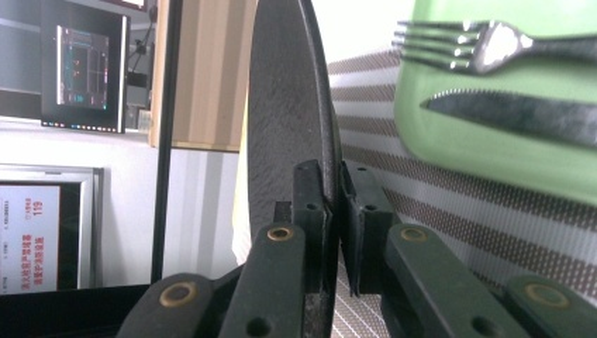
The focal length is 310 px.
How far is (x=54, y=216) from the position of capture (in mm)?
1174

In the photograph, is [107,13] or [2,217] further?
[107,13]

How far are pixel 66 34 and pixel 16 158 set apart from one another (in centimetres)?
71.2

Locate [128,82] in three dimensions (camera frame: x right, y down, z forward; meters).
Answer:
(-0.946, -0.483, 1.688)

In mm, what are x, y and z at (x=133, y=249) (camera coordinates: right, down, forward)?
(-729, 354, 1334)

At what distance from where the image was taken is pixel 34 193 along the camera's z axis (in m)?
1.137

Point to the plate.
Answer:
[287, 119]

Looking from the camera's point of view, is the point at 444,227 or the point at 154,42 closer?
the point at 444,227

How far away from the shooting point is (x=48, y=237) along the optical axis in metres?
1.175

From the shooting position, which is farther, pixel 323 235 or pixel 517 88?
pixel 517 88

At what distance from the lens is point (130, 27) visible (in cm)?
163.9

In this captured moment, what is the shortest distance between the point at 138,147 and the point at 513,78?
1412 mm

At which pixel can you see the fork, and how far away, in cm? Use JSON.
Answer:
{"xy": [485, 47], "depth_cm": 14.3}

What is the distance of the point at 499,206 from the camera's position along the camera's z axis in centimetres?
13.7

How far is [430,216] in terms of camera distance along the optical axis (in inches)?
6.69

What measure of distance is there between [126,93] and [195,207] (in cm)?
76.4

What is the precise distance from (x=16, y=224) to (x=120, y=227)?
1.104 ft

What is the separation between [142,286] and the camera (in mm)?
1167

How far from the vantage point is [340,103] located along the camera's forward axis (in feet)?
0.833
